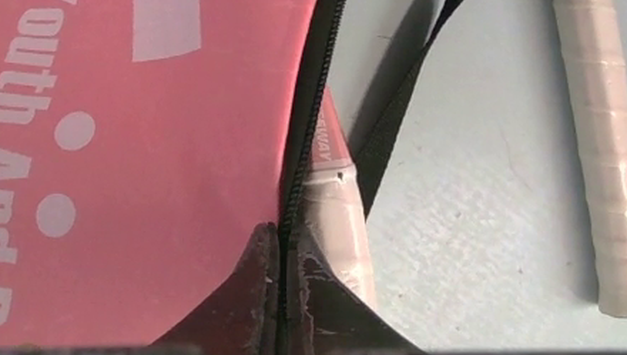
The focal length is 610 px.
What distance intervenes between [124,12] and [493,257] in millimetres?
199

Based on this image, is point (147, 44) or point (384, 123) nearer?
point (147, 44)

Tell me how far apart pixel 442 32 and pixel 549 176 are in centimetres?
8.7

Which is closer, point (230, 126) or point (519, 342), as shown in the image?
point (230, 126)

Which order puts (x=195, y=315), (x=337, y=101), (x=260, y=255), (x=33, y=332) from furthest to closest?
(x=337, y=101), (x=33, y=332), (x=260, y=255), (x=195, y=315)

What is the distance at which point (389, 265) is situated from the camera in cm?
27.6

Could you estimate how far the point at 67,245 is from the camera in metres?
0.185

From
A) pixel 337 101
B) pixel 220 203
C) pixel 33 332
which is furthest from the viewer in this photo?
pixel 337 101

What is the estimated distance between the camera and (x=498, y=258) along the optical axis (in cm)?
29.2

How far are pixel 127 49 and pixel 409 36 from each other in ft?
0.460

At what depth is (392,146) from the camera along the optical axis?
27.5 cm

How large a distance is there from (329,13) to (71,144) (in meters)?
0.091

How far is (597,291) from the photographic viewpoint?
30.8 centimetres

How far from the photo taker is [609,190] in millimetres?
287

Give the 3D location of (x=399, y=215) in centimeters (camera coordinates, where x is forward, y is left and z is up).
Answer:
(27.7, -3.8, -1.7)

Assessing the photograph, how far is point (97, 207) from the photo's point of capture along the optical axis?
182 mm

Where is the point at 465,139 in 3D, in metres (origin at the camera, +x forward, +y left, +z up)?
(0.286, -0.070, 0.018)

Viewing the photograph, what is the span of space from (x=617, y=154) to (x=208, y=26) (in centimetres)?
20.6

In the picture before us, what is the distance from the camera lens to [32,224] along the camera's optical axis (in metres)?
0.189

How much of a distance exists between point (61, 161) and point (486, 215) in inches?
7.50

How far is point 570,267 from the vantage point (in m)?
0.304

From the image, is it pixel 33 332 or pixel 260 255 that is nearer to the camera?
pixel 260 255

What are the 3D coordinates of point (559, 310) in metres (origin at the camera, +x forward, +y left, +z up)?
(0.302, -0.119, -0.064)
